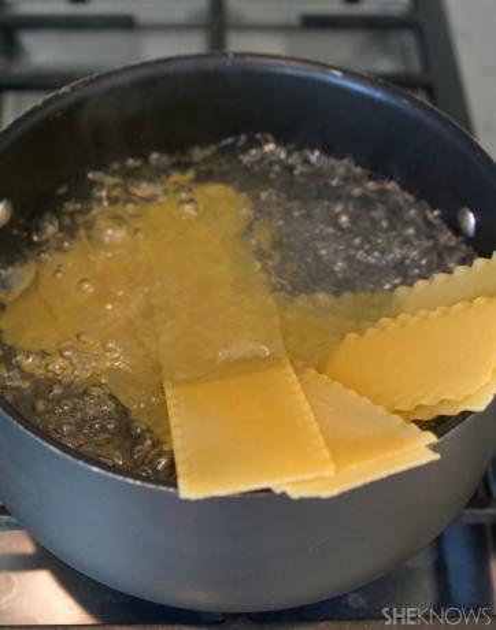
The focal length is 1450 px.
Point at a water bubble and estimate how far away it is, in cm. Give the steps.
Position in the image: (111, 233)
Edges: (91, 230), (130, 236)
Apparent size = sqrt((130 - 91)^2 + (236 - 230)^2) = 39 px
Real size ≈ 2.0 cm
Depth = focal length * real size / apparent size = 1450 * 2.0 / 39 = 74.4 cm
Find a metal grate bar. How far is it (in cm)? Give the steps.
Position in the image: (359, 21)
Edges: (300, 21), (417, 22)
Apparent size = sqrt((417 - 300)^2 + (22 - 21)^2) = 117 px
Real size ≈ 7.0 cm
Depth = focal length * real size / apparent size = 1450 * 7.0 / 117 = 86.8 cm
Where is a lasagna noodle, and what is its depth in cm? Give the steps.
Position in the image: (244, 432)
Edges: (173, 432), (319, 432)
Apparent size = 319 - 173 = 146 px
Real size ≈ 5.7 cm
Depth = focal length * real size / apparent size = 1450 * 5.7 / 146 = 56.6 cm
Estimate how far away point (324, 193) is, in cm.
74.3
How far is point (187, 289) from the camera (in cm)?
67.7
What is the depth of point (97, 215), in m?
0.726
